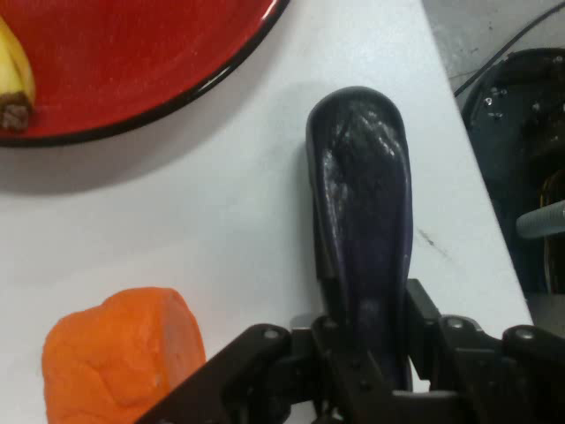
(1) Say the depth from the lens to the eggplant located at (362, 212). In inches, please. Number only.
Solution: 7.3
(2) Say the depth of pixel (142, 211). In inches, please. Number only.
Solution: 9.6
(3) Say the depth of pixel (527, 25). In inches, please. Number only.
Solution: 32.1
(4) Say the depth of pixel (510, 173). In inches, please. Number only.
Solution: 24.8
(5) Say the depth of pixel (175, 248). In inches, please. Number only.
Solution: 9.5
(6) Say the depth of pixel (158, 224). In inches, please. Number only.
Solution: 9.5
